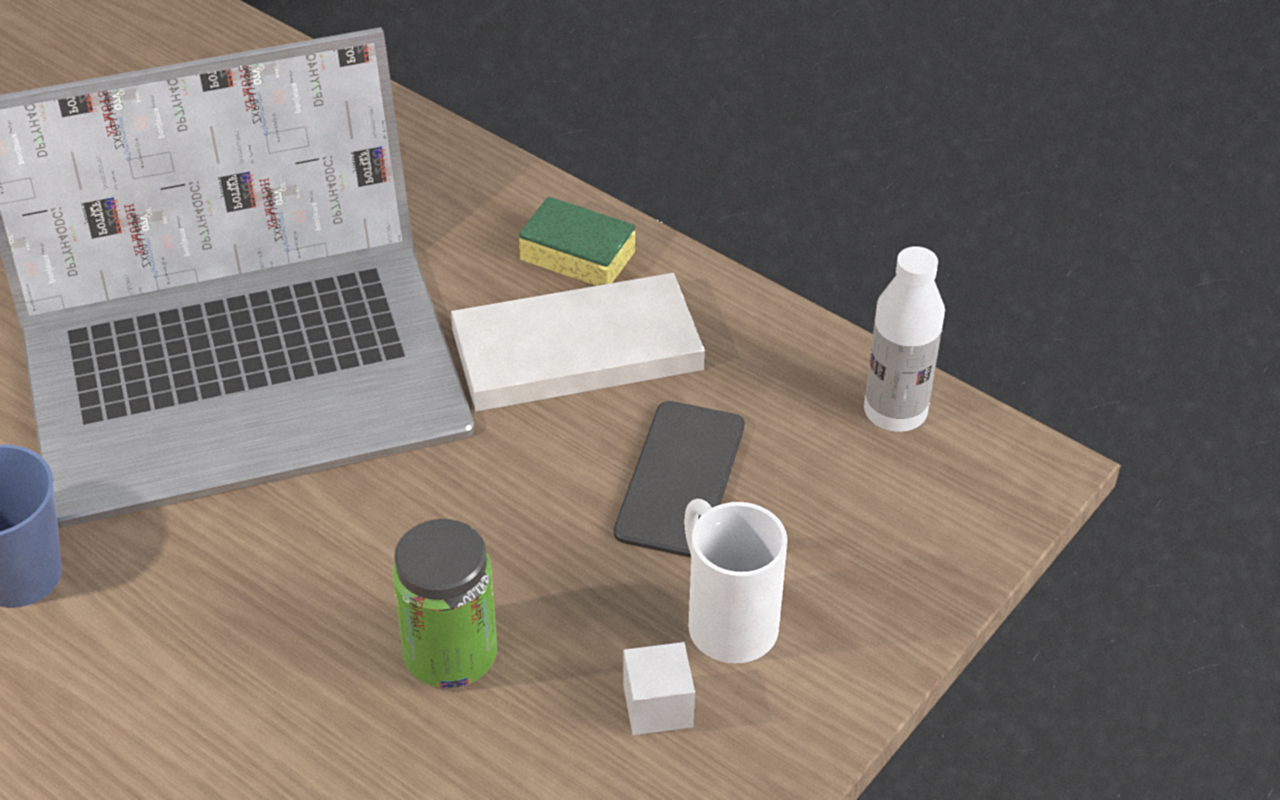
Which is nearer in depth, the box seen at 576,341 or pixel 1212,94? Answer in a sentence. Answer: The box seen at 576,341 is closer to the camera.
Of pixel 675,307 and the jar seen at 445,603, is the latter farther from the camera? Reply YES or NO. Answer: NO
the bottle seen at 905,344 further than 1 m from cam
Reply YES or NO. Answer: YES
